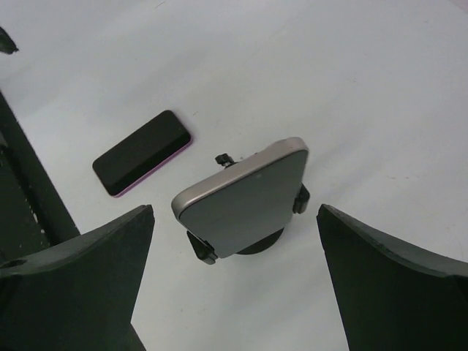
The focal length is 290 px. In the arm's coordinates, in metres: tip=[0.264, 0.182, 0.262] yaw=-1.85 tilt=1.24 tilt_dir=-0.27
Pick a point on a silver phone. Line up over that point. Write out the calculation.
Silver phone: pixel (245, 196)
Where the gripper would land: (235, 210)
Offset right in the image ≈ 0.005 m
Offset up in the image ≈ 0.007 m
Image right, in the arm's axes = (cos(yaw), sin(yaw)) = (cos(-1.85), sin(-1.85)) = (-0.276, -0.961)
Image up, in the arm's axes = (-sin(yaw), cos(yaw)) = (0.961, -0.276)
Move = offset right × image right + offset up × image up = 0.005 × (-0.276, -0.961) + 0.007 × (0.961, -0.276) = (0.005, -0.007) m
Target = tip + move = (0.264, 0.182) + (0.005, -0.007) = (0.269, 0.175) m
Distance to move = √(0.005² + (-0.007)²) = 0.009 m
Lined up already (within 0.02 m)? 0.009 < 0.02, so yes
